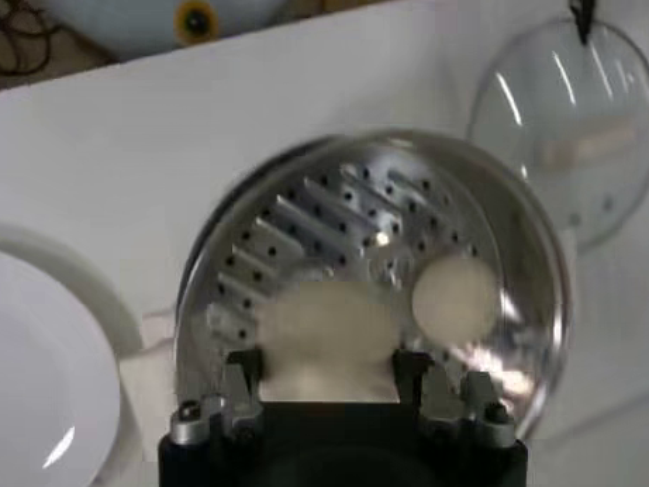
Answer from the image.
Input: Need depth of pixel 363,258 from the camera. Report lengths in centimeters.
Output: 38.6 cm
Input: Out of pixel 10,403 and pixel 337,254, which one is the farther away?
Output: pixel 10,403
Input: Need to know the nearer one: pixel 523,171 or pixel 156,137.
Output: pixel 156,137
